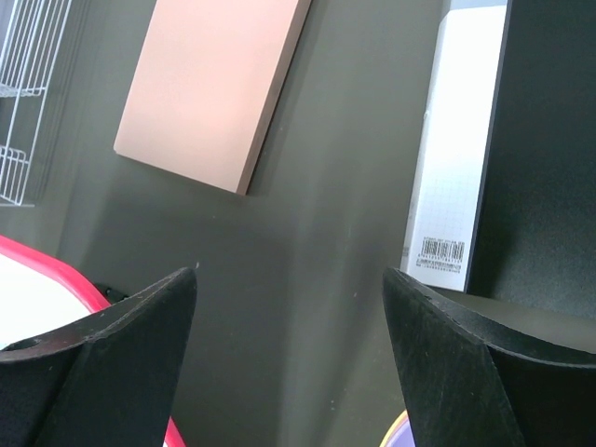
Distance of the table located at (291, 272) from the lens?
309 millimeters.
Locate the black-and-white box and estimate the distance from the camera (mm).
(456, 140), 239 millimeters
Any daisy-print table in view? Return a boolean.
False
